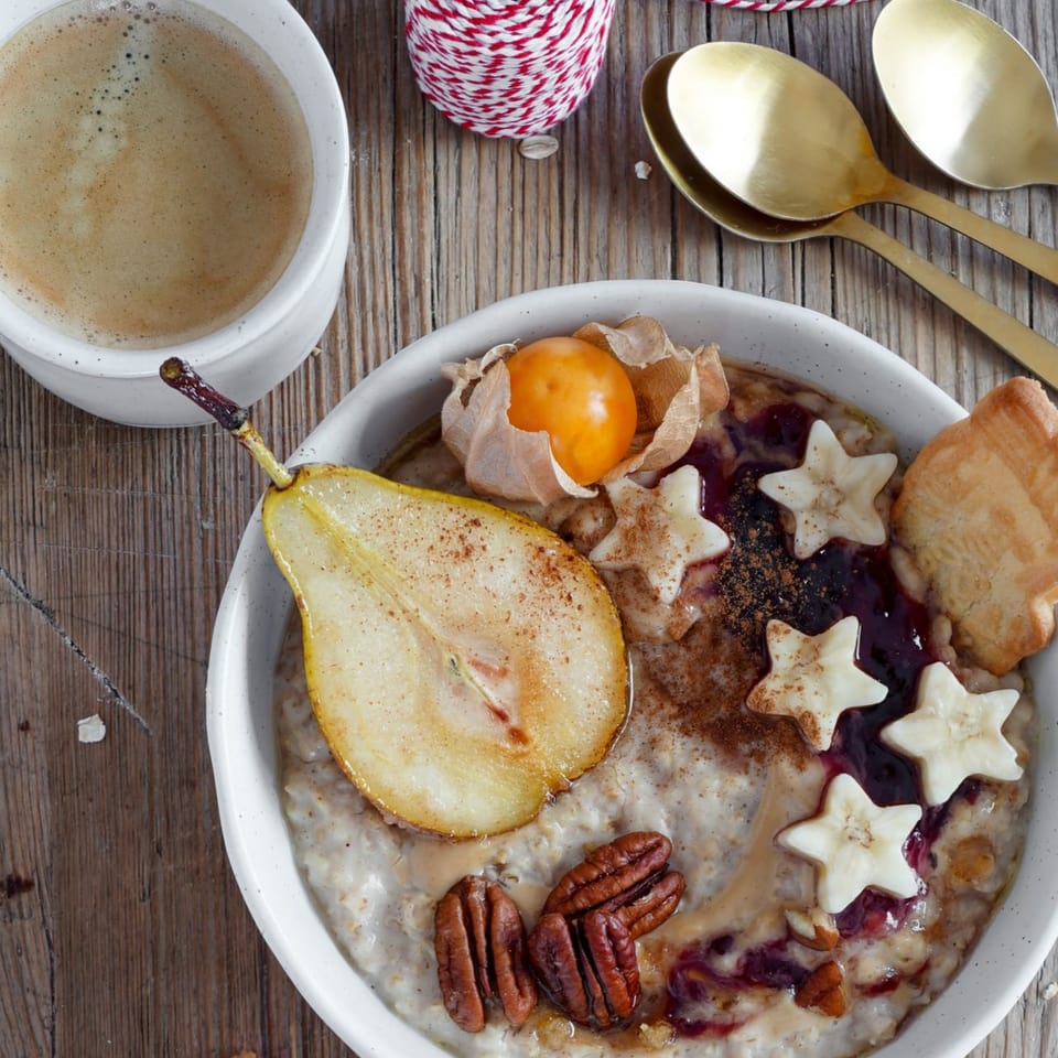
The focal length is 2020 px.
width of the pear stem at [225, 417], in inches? 0.2in.
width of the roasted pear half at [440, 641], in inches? 2.3in.
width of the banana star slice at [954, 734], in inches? 0.9in.
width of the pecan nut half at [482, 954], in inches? 0.7in.
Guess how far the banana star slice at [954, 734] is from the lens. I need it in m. 0.382m.
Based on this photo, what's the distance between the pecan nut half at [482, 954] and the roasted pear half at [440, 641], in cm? 5.9cm.
